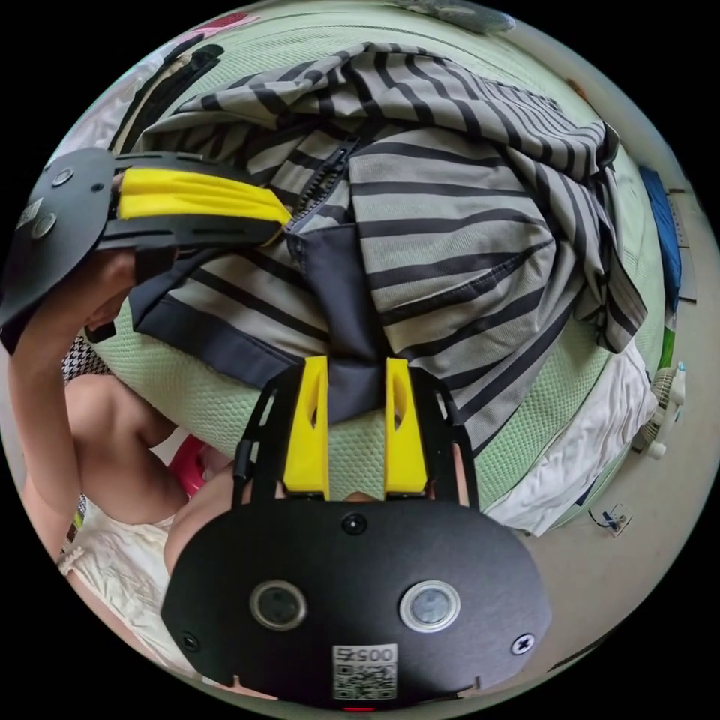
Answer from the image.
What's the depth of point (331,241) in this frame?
11.5 cm
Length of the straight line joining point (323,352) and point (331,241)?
7.4 cm
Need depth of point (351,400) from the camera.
14.2 cm
